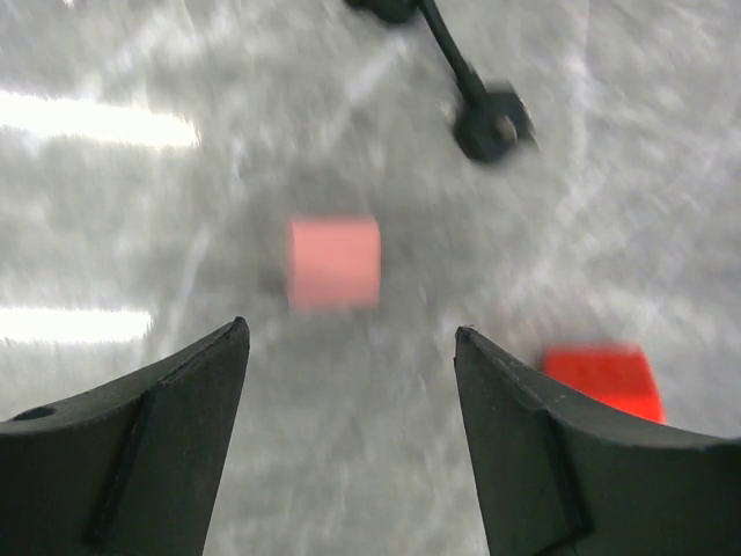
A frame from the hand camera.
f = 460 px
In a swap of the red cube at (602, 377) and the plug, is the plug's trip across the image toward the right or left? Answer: right
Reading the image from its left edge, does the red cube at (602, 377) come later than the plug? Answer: yes
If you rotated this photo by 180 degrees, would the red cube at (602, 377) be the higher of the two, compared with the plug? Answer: yes
